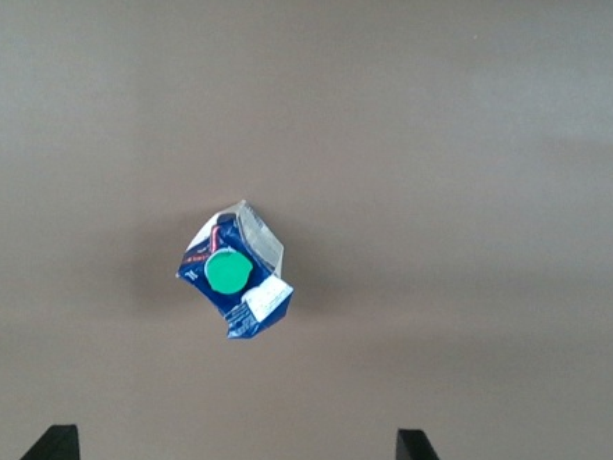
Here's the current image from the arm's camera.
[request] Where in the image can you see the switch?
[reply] I don't see the switch anywhere in the frame.
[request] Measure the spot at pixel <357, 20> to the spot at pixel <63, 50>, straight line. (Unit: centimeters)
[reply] 30.7 cm
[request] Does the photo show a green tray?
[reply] No
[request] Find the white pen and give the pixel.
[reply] No white pen in view, so I can't say.
